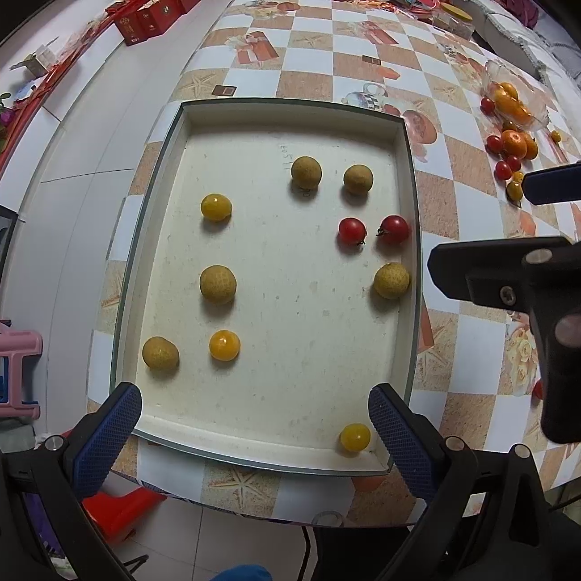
To bring the brown round fruit at (x=218, y=283) horizontally closer to the red cherry tomato at (x=394, y=230), is moving it rightward in the image the wrong way? no
Would a rightward swipe starting at the yellow cherry tomato at (x=225, y=343), as seen by the camera, head toward the red cherry tomato at (x=394, y=230)? yes
Suppose the length of the white tray at (x=319, y=338) minus the length of the yellow cherry tomato at (x=225, y=343) came out above zero. Must something have gone wrong? no
When sorting by increasing size, is it an error if the brown round fruit at (x=218, y=283) comes earlier than the white tray at (x=319, y=338)? no
